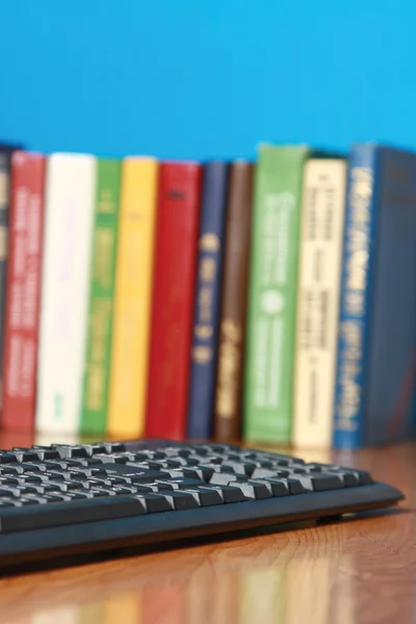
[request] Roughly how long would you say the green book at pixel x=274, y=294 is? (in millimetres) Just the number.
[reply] 216
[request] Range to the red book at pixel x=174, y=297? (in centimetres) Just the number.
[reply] 137.4
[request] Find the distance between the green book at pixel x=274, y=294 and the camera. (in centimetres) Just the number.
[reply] 135.9
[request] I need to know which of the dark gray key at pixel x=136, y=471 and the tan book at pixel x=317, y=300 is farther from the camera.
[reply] tan book
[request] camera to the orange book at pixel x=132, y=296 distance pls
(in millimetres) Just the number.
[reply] 1373
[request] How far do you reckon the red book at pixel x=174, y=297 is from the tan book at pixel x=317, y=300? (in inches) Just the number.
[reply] 4.3
